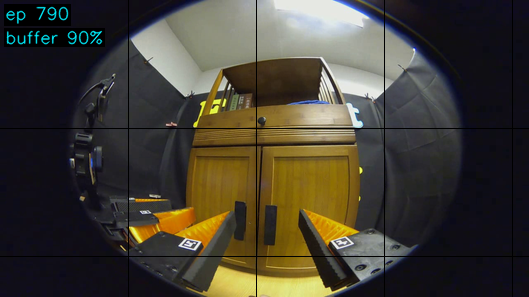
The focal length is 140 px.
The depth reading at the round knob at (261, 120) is 0.40 metres.
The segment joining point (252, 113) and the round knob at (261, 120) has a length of 0.07 metres.
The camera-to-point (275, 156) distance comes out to 0.37 metres.
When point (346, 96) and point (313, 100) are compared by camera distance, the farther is point (346, 96).
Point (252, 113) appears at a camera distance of 0.44 metres.
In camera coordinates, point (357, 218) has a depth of 0.69 metres.
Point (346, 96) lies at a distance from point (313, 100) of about 0.52 metres.
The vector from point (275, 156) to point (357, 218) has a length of 0.91 metres.
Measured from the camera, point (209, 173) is 0.41 metres away.
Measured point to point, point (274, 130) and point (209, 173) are 0.27 metres apart.
